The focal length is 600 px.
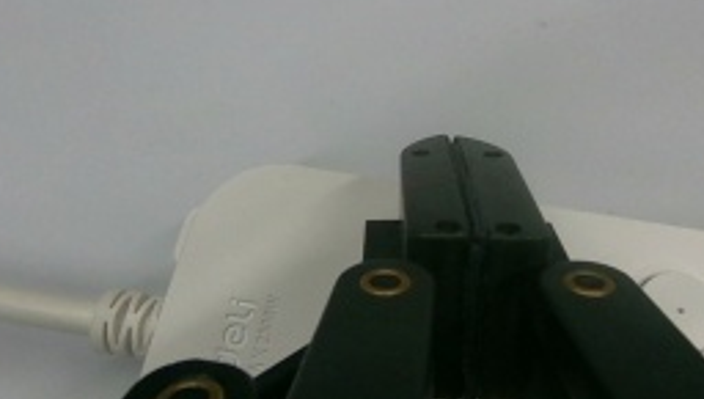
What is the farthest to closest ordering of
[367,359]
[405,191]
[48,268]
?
[48,268] → [405,191] → [367,359]

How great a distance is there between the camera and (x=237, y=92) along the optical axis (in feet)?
0.538

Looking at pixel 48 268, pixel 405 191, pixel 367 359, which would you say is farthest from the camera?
pixel 48 268

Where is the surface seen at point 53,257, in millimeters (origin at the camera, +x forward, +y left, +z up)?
(149, 71, -14)

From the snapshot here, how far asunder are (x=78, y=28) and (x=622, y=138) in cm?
15.3

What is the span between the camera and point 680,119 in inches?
5.80

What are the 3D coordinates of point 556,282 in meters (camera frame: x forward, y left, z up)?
(0.074, -0.026, -0.011)

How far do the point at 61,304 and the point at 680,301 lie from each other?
0.116 meters

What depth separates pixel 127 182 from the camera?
15.6 cm

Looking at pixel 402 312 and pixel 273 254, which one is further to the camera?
pixel 273 254

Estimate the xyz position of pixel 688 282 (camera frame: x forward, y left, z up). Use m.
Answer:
(0.098, -0.058, -0.014)

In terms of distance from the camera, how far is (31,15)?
18.2 centimetres

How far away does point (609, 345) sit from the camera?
62 mm

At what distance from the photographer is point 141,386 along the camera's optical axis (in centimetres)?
6.4

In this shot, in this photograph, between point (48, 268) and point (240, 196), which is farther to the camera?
point (48, 268)

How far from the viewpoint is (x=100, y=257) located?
5.82 inches

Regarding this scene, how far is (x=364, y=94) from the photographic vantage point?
160 mm

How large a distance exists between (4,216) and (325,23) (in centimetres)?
9.6

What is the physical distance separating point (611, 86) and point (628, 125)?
0.012 meters

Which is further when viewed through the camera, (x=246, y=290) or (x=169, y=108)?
(x=169, y=108)

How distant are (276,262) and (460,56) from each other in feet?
0.278

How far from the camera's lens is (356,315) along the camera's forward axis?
7.0 centimetres

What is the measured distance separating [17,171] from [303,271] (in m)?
0.095
